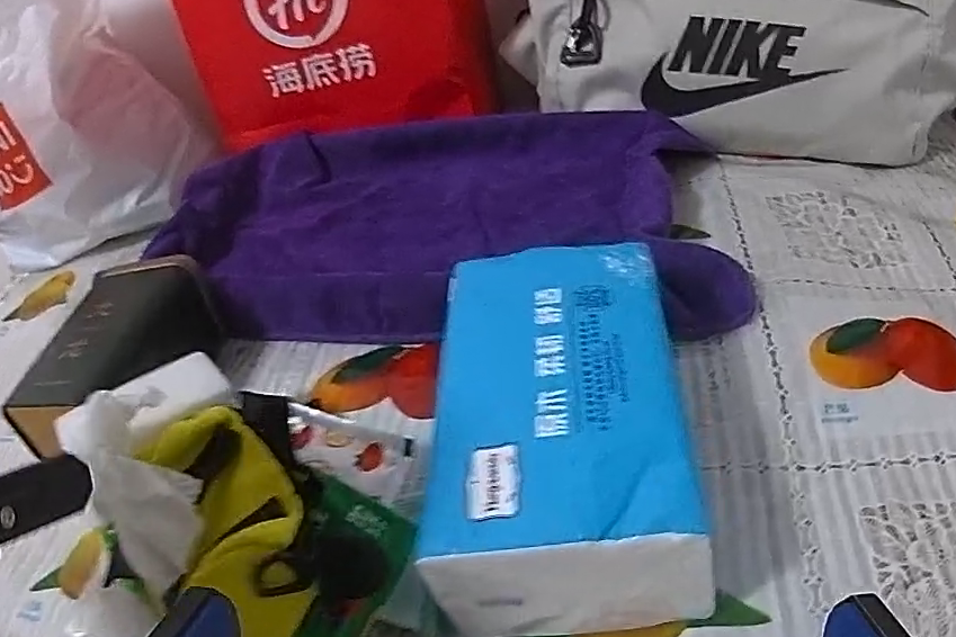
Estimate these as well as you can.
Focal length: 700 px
Which is farther from the spot the photo was taken from, the blue tissue pack or the fruit-print tablecloth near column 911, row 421?
Answer:
fruit-print tablecloth
Would you say the blue tissue pack is wider than 10 cm? True or false?
Answer:
False
Find the distance between the purple towel near column 427, row 218 and the blue tissue pack near column 573, row 432. [centimeters]
Answer:
27.6
Estimate depth: the purple towel. [centimeters]
Answer:
44.8
